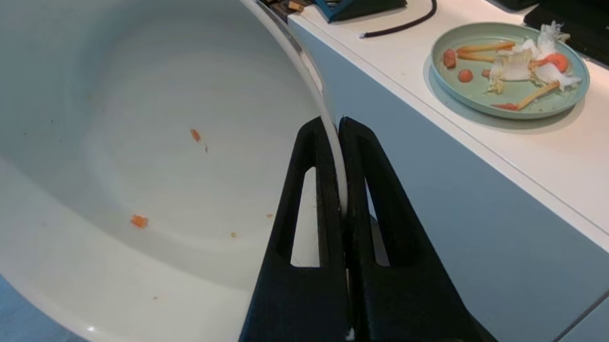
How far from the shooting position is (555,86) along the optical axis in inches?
21.69

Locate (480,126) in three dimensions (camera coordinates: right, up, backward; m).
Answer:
(0.215, 0.055, -0.534)

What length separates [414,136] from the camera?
0.588m

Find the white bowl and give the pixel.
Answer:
[102, 138]

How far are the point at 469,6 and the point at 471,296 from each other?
0.459 meters

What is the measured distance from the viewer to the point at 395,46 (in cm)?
64.3

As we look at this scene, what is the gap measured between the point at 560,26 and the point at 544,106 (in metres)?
0.139

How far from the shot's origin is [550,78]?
22.14 inches

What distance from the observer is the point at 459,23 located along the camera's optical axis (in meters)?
0.677

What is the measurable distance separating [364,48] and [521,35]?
0.225 metres

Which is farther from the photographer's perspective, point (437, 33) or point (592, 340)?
point (437, 33)

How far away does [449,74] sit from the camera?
0.586m

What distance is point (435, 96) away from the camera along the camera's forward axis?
571 mm

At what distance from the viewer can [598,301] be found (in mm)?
467

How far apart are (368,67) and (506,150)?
0.217 metres

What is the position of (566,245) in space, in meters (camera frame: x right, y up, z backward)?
(0.273, -0.077, -0.463)

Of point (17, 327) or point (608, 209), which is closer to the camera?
point (608, 209)

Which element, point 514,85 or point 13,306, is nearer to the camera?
point 514,85
